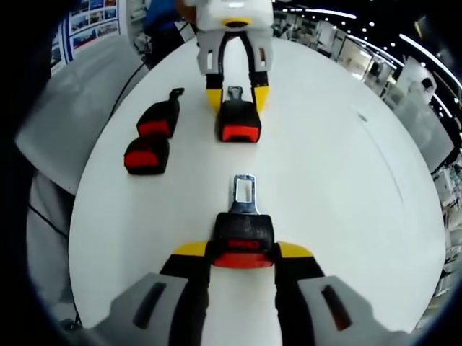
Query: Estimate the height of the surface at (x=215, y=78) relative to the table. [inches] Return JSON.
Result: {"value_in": 2.5}
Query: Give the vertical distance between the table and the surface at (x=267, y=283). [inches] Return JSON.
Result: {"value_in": 0.0}
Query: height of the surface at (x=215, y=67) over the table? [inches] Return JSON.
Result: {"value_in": 3.1}
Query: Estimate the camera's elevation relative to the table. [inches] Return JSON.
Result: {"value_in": 5.7}
